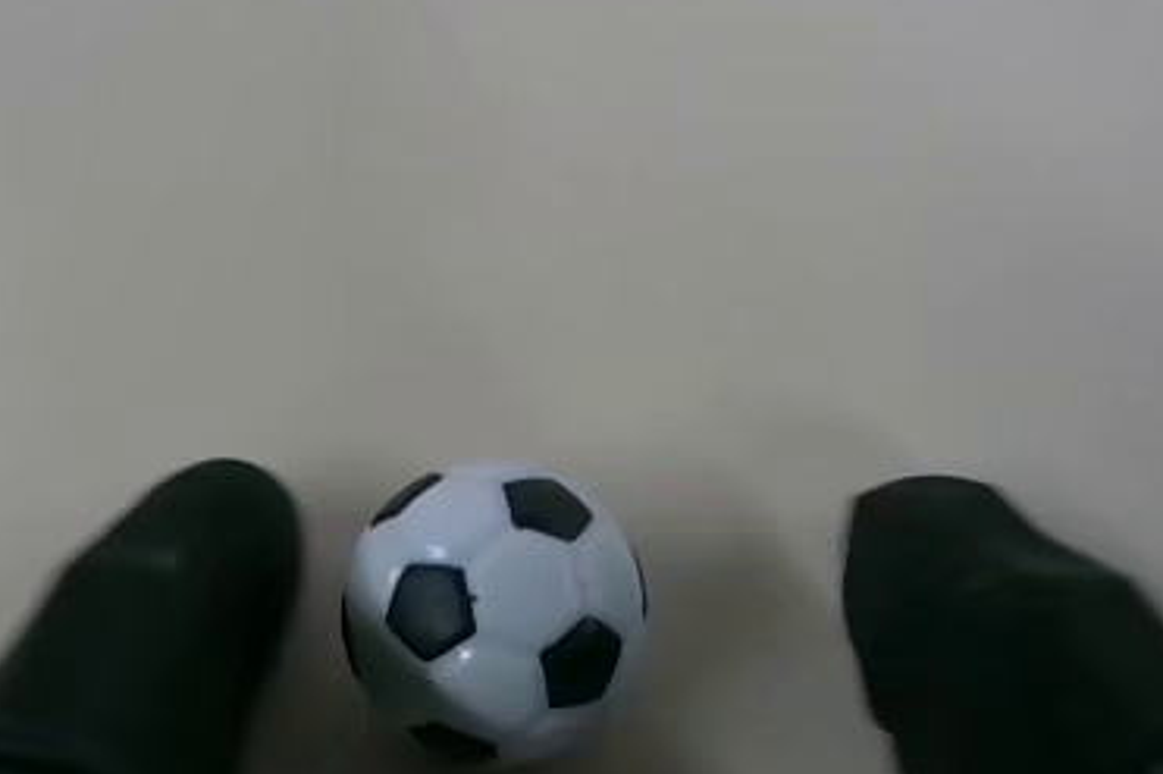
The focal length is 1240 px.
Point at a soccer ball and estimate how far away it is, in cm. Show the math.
Location: (493, 615)
Edges: (360, 532), (616, 686)
Apparent span = √((616 − 360)² + (686 − 532)²) = 299 px
True span ≈ 2.1 cm
Distance = focal length × true span / apparent span = 1240 × 2.1 / 299 = 8.7 cm
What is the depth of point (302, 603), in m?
0.102
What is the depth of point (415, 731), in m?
0.086
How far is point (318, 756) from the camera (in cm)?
9.5
